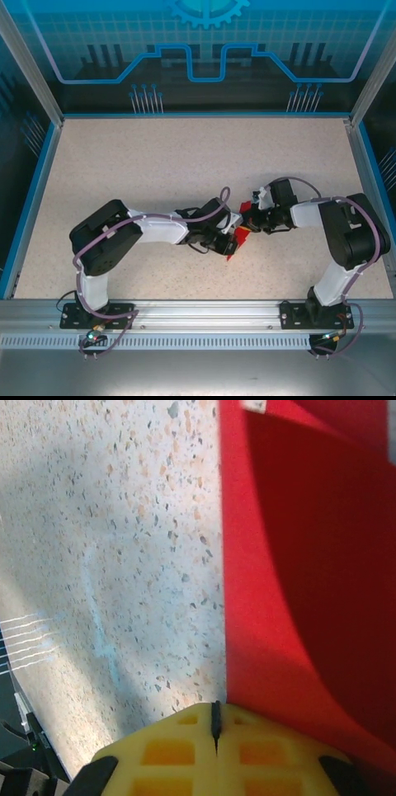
The arm's lateral step to align the jaws with the paper at column 319, row 606 is 0.019 m to the right.
Seen from the hand camera, aiming at the paper at column 319, row 606 calls for a shift up.
